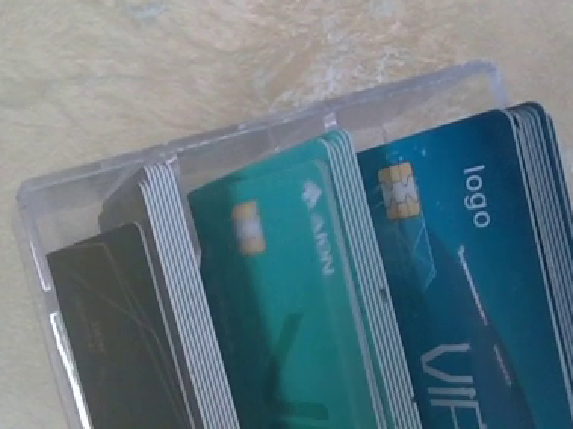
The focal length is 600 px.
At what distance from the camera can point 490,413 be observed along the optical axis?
0.378ft

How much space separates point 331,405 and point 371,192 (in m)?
0.045

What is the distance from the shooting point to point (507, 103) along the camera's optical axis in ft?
0.600

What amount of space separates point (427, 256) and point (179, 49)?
0.327 feet

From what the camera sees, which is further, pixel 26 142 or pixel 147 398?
pixel 26 142

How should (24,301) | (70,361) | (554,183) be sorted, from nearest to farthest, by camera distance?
(554,183) < (70,361) < (24,301)

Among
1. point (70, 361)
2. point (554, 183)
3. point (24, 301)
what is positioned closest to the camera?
point (554, 183)

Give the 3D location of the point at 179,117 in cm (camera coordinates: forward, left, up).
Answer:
(17.6, 3.1, 2.8)

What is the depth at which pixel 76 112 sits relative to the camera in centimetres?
17.4

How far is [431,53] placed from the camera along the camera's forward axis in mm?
182

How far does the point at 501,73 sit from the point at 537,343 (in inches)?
4.07

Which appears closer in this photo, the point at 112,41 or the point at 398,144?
the point at 398,144

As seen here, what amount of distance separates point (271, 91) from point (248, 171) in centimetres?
5.9

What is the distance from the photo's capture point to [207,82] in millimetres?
177

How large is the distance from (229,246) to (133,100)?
66 millimetres

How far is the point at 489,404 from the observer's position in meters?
0.115

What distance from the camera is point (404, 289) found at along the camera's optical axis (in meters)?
0.124

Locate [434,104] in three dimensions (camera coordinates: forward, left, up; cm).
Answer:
(12.0, -3.0, 2.2)

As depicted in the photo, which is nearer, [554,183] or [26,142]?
[554,183]

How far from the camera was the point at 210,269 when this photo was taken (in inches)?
5.40

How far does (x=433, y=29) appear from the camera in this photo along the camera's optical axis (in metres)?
0.183

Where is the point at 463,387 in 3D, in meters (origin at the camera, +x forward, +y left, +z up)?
(0.118, -0.036, -0.036)
